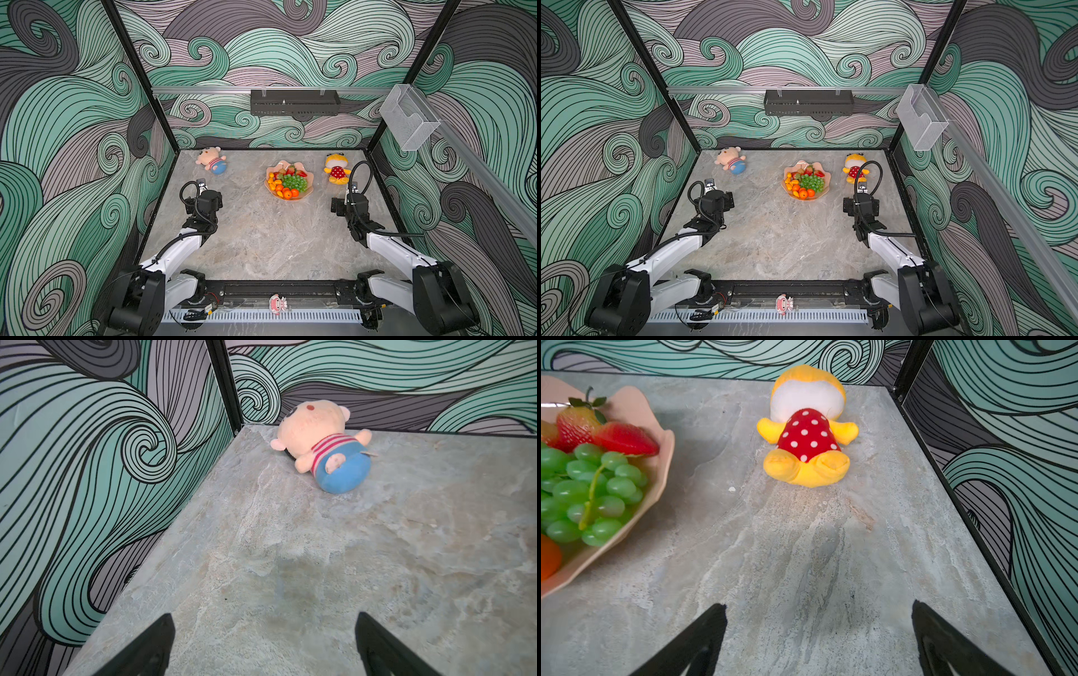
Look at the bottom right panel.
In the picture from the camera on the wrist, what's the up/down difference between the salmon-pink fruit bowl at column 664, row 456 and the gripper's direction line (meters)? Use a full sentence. For the arm to point straight at the salmon-pink fruit bowl at column 664, row 456, its up/down shift in the gripper's own frame is 0.044 m up.
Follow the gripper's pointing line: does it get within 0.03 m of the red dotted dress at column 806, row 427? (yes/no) No.
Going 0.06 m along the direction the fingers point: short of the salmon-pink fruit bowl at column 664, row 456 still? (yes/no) Yes.
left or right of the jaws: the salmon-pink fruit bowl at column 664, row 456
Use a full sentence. Relative to the end effector, the salmon-pink fruit bowl at column 664, row 456 falls on the left.
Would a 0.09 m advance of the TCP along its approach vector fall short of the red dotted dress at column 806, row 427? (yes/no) Yes.
